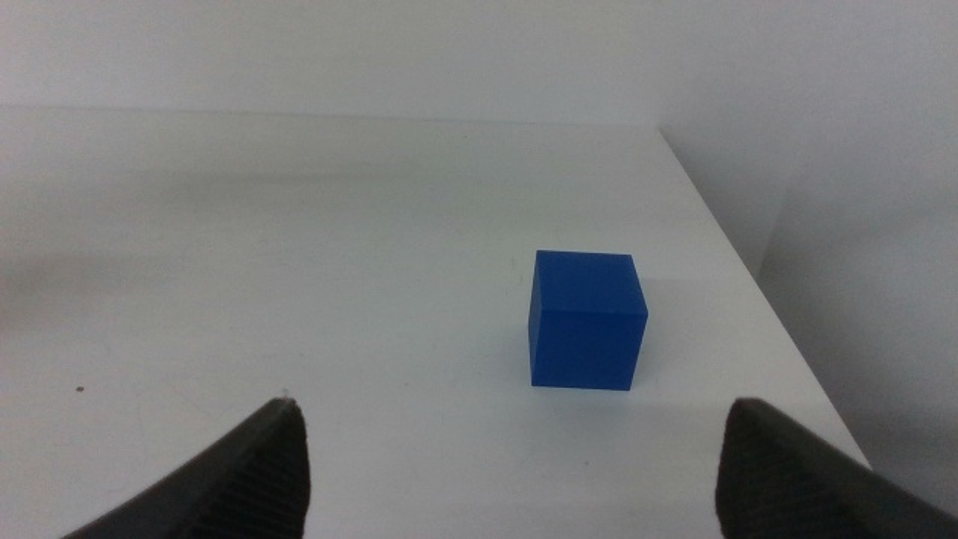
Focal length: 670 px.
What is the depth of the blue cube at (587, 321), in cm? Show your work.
Real size ≈ 6.6 cm
Opposite edges: (584, 386), (591, 253)
Apparent size = √((591 - 584)² + (386 - 253)²) = 133 px
Distance = focal length × real size / apparent size = 670 × 6.6 / 133 = 33.2 cm
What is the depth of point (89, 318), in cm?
36.0
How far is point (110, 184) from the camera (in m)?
0.48
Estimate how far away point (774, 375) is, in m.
0.35
